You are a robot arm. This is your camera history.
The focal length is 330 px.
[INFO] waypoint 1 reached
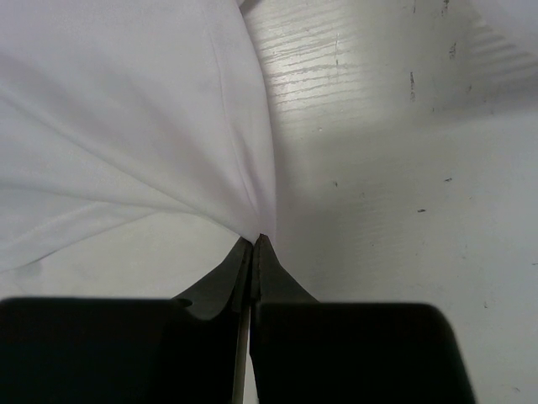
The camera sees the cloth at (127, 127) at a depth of 0.186 meters.
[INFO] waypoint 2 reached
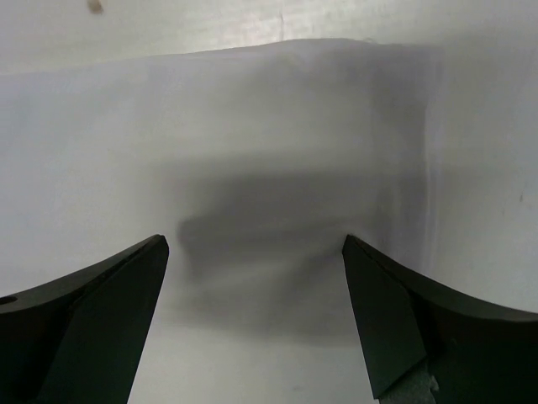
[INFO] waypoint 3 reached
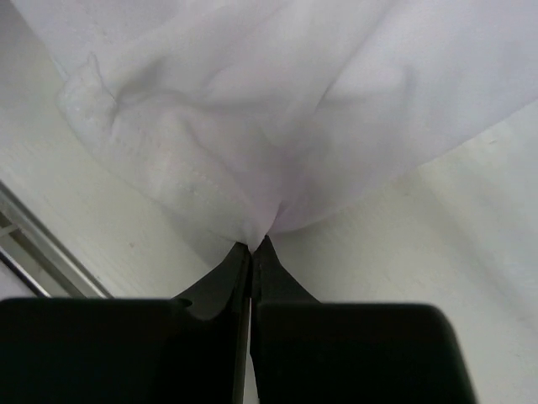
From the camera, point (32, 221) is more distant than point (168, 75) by 0.049 meters.
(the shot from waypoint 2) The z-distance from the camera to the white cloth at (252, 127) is 0.136 meters.
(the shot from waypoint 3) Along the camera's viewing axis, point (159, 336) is 0.032 meters out.
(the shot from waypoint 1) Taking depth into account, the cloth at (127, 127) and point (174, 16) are 0.064 meters apart.
